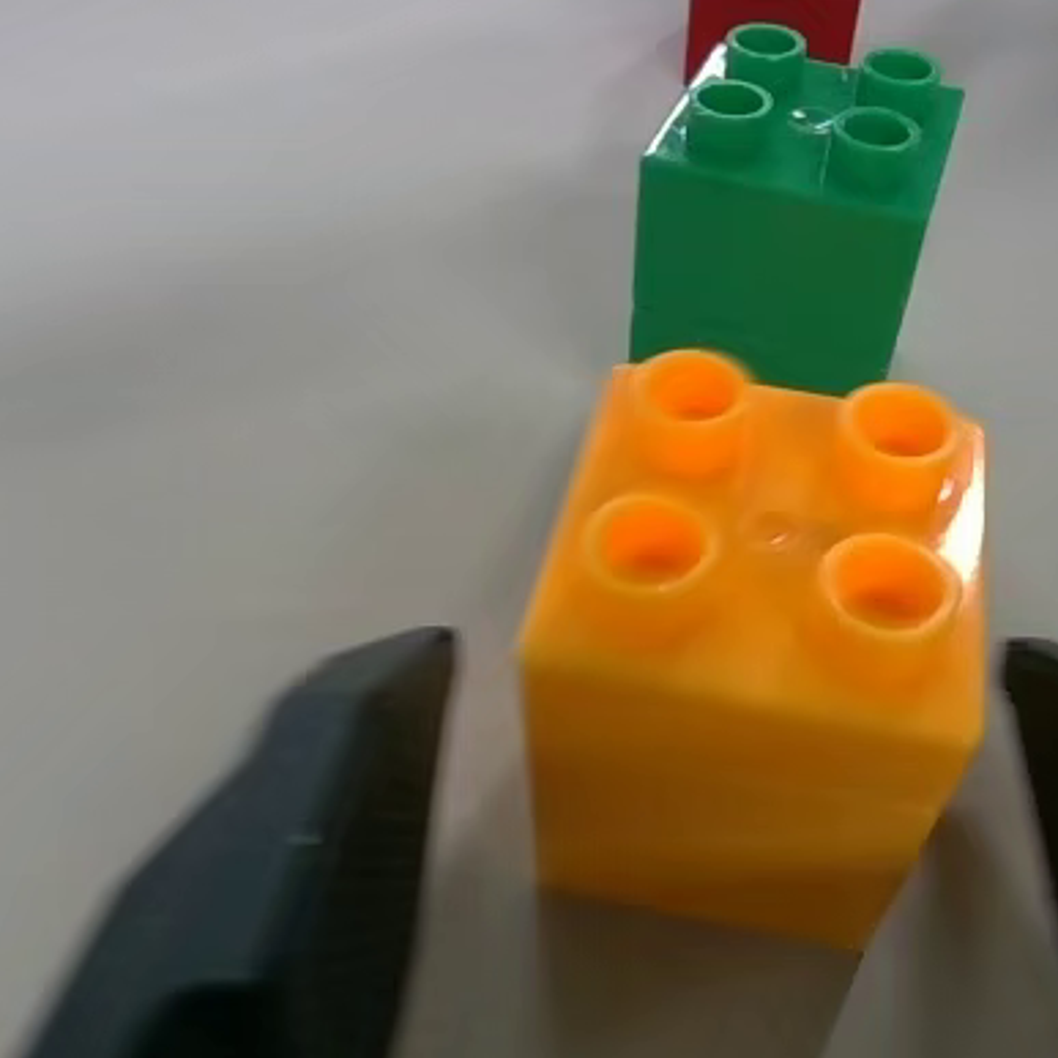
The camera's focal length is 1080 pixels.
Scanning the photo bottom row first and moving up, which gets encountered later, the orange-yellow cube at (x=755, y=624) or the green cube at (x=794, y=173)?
the green cube
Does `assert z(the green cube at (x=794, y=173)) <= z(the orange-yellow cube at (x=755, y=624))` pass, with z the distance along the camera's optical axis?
no
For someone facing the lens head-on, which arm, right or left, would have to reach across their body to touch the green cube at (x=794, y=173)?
right
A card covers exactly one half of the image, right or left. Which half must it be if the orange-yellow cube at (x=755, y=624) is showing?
left
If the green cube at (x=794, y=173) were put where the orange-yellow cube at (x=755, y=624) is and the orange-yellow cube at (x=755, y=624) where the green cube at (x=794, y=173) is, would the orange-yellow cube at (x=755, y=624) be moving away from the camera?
yes
